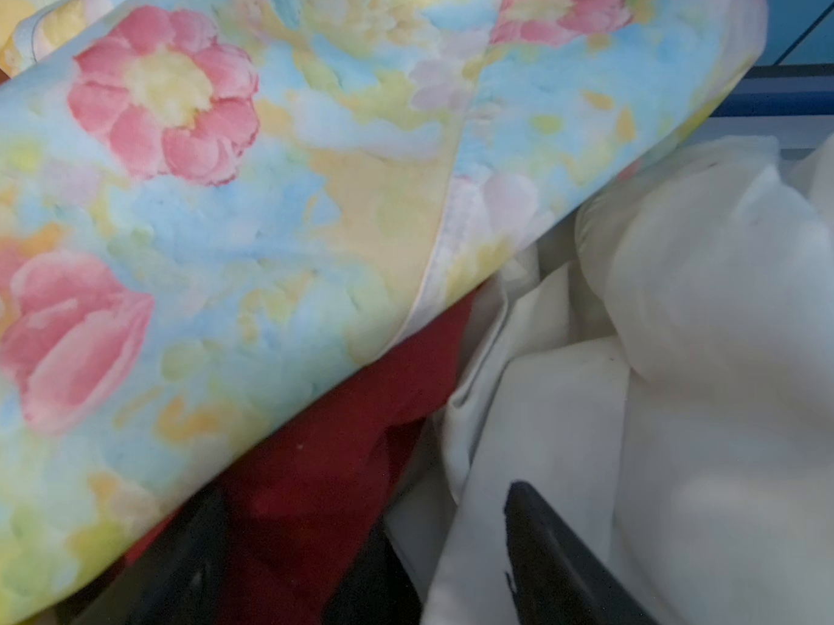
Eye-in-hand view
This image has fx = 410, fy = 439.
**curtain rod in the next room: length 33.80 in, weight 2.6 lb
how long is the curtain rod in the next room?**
the curtain rod is 33.80 in long.

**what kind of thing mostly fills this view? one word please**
fabric

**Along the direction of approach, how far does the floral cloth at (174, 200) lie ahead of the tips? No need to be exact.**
roughly 3 centimeters

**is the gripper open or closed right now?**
it's open

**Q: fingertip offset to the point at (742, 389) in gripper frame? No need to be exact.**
right by 8 centimeters, up by 3 centimeters, forward by 1 centimeter

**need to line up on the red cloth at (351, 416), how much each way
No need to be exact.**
left by 0 centimeters, up by 2 centimeters

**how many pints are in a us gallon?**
8 pints

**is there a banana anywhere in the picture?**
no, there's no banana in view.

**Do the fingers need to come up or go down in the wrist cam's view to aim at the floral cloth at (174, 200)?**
up

